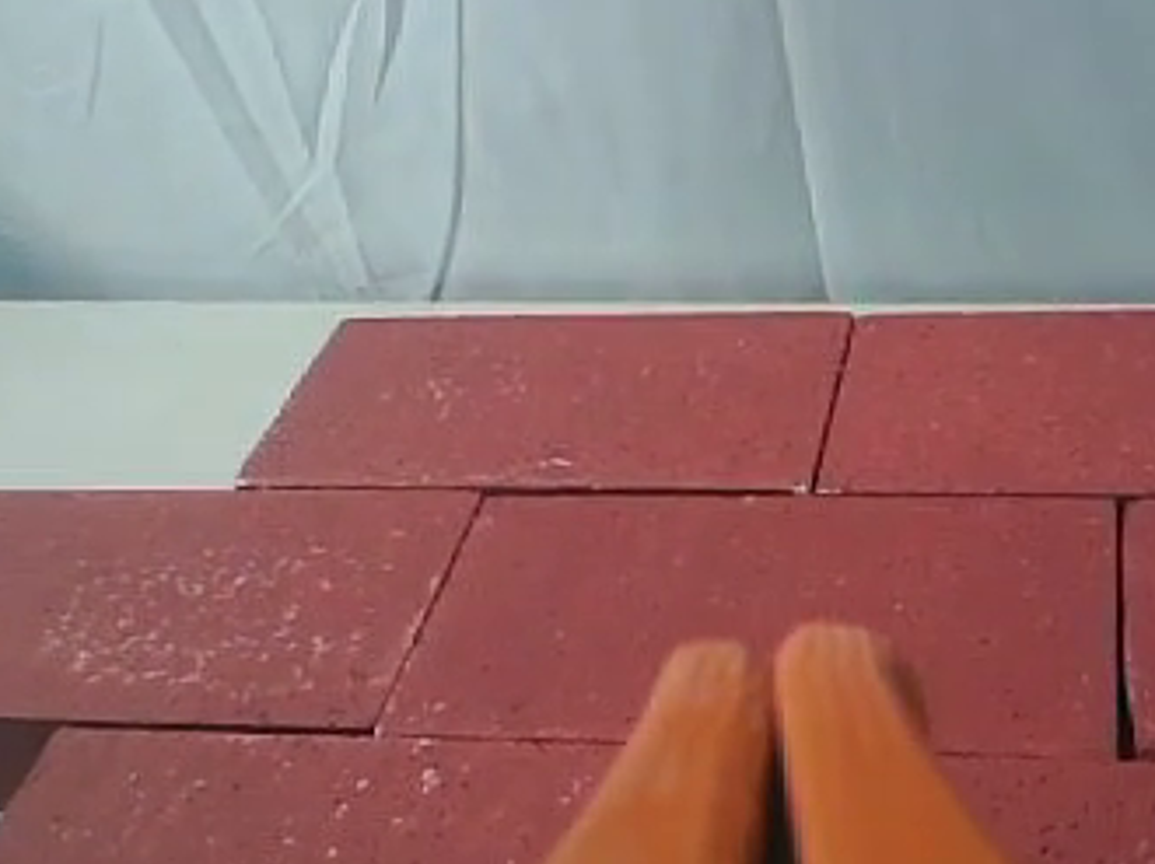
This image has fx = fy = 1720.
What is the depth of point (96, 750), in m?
0.570
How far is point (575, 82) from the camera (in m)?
0.817
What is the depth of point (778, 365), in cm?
69.9
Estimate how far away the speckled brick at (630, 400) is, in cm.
73.7
